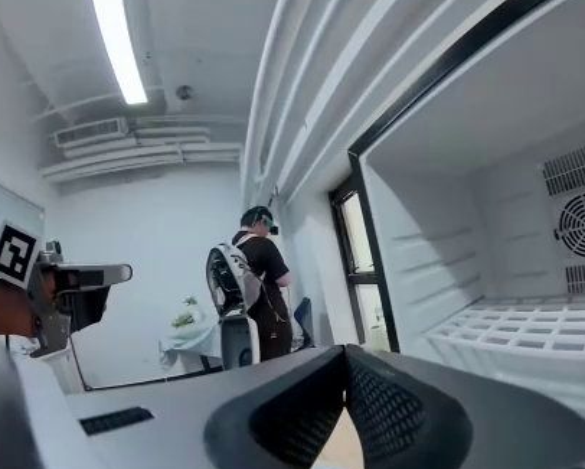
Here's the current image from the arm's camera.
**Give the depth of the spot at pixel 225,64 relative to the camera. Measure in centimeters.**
196.4

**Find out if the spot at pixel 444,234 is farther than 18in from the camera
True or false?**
false

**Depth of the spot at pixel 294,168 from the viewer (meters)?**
1.970

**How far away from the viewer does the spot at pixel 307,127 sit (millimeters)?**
1399

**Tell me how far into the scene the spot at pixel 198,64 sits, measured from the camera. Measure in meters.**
1.906

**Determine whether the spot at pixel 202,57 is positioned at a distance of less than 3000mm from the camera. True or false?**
true

